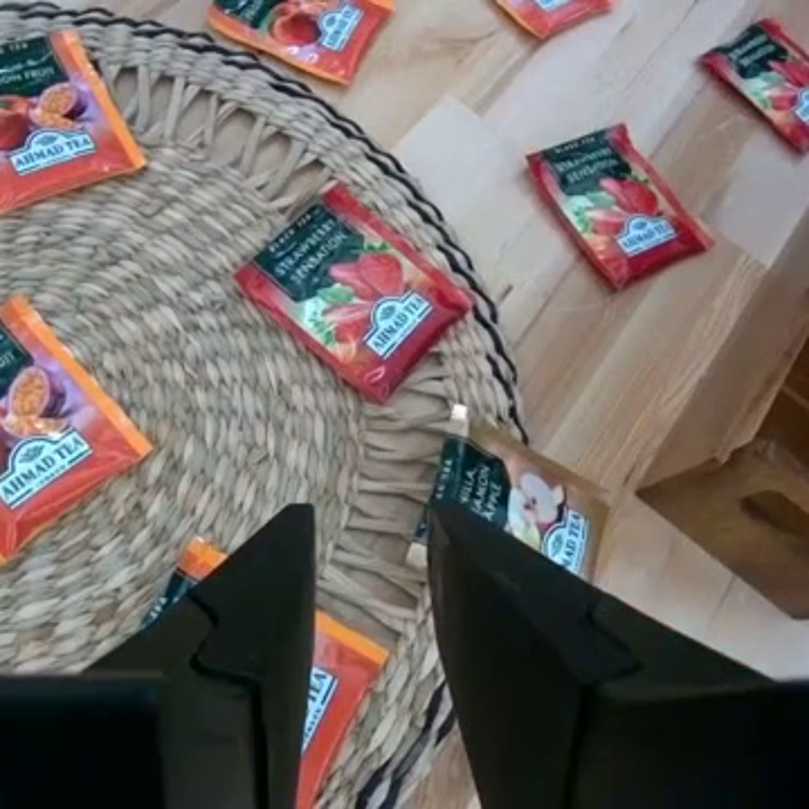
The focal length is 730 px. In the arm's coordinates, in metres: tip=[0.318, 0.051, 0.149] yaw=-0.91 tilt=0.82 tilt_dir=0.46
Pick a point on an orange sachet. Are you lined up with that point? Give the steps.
Orange sachet: at (43, 138)
Going straight down, the gripper lands at: (252, 661)
Offset right in the picture ≈ -0.093 m
Offset up in the picture ≈ 0.194 m
Picture right, in the arm's axes = (cos(yaw), sin(yaw)) = (cos(-0.91), sin(-0.91)) = (0.614, -0.790)
Picture up, in the arm's axes = (-sin(yaw), cos(yaw)) = (0.790, 0.614)
Move = offset right × picture right + offset up × picture up = -0.093 × (0.614, -0.790) + 0.194 × (0.790, 0.614) = (0.096, 0.193) m
Target = tip + move = (0.318, 0.051) + (0.096, 0.193) = (0.414, 0.244) m
Distance to move = √(0.096² + 0.193²) = 0.216 m
Lined up (within 0.02 m)? 0.216 ≥ 0.02, so no
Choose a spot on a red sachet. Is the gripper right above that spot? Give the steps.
Red sachet: at (632, 228)
Going straight down, the gripper lands at: (252, 661)
Offset right in the picture ≈ 0.164 m
Offset up in the picture ≈ 0.189 m
Picture right, in the arm's axes = (cos(yaw), sin(yaw)) = (cos(-0.91), sin(-0.91)) = (0.614, -0.790)
Picture up, in the arm's axes = (-sin(yaw), cos(yaw)) = (0.790, 0.614)
Move = offset right × picture right + offset up × picture up = 0.164 × (0.614, -0.790) + 0.189 × (0.790, 0.614) = (0.250, -0.014) m
Target = tip + move = (0.318, 0.051) + (0.250, -0.014) = (0.568, 0.037) m
Distance to move = √(0.250² + (-0.014)²) = 0.250 m
Lined up (within 0.02 m)? 0.250 ≥ 0.02, so no
